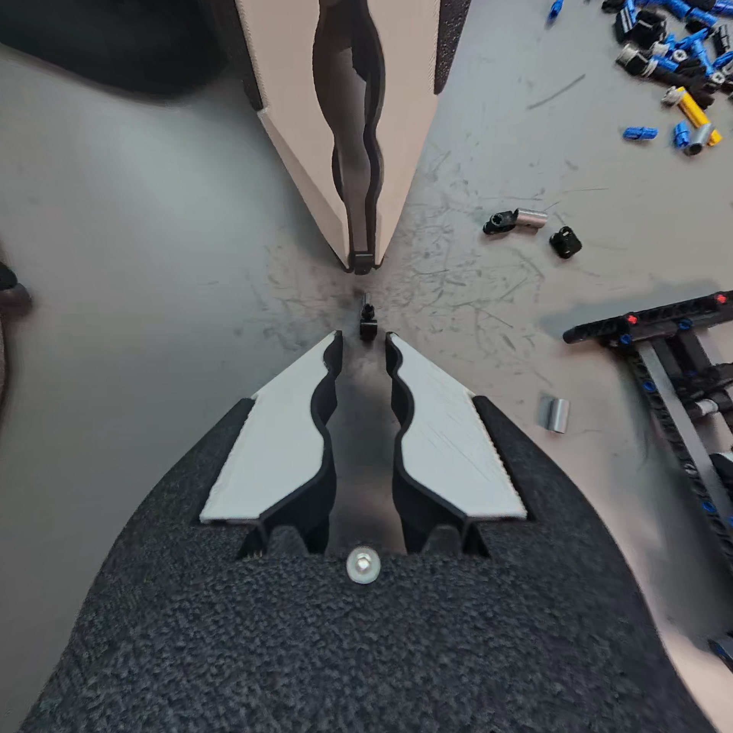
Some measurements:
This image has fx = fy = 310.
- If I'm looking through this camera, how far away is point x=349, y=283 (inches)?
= 6.3
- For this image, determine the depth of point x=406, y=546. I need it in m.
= 0.143
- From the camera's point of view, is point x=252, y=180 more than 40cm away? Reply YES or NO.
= NO
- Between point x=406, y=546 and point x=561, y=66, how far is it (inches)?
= 11.2
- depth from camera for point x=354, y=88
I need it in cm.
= 17.6
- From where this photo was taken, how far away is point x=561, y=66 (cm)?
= 18.5
